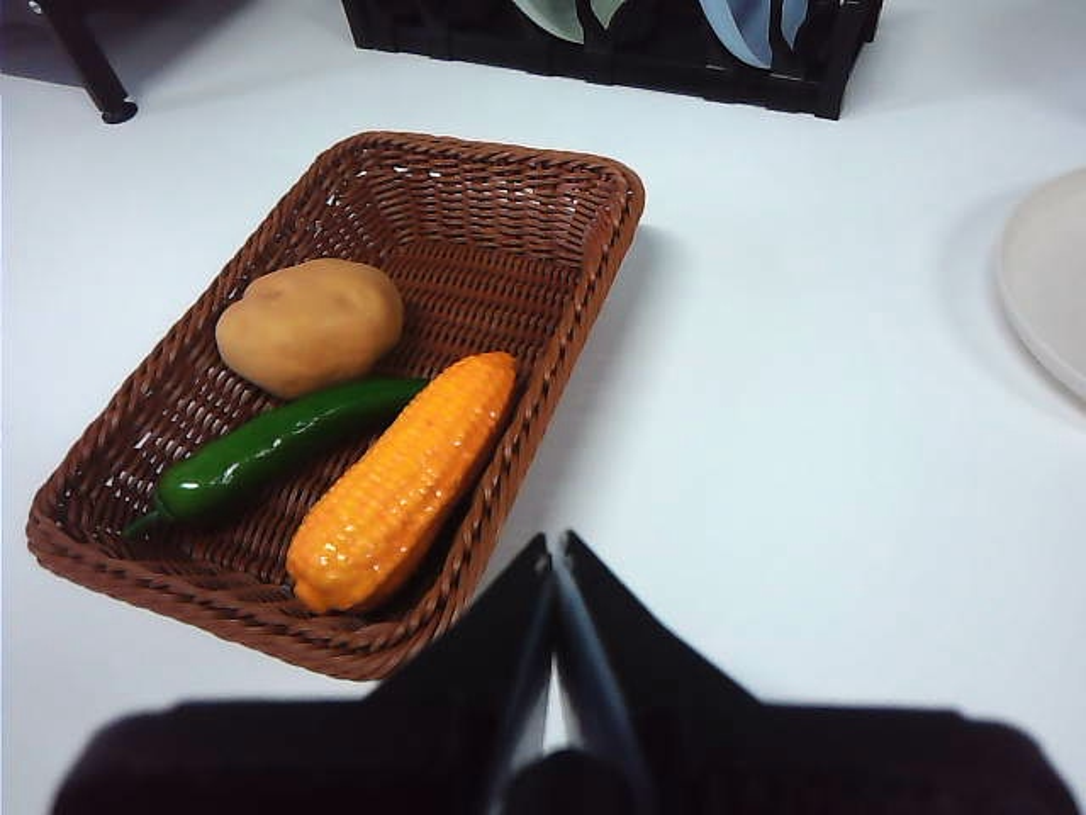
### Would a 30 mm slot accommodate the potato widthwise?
no

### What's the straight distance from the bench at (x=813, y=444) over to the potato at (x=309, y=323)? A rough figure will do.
about 250 mm

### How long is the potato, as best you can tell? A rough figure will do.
about 90 mm

